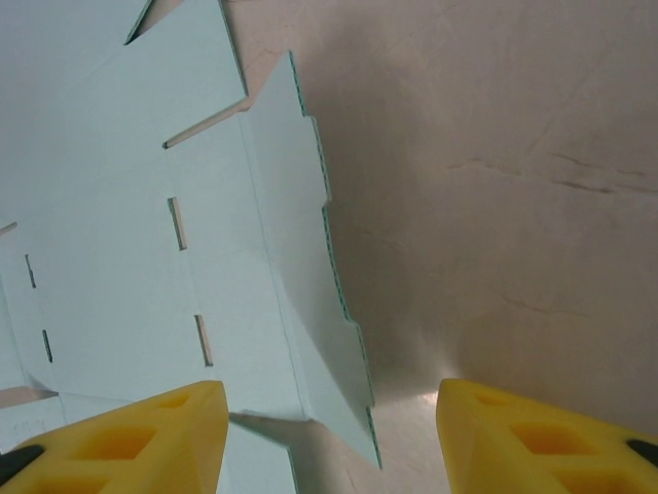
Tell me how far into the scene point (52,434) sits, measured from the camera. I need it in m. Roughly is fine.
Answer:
0.07 meters
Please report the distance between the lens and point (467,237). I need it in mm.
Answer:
94 millimeters
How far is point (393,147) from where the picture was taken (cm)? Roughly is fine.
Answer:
10 centimeters
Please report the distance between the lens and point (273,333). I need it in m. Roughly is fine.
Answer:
0.13 meters
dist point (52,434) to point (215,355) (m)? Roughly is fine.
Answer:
0.08 meters
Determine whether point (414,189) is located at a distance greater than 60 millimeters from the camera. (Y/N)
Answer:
Y
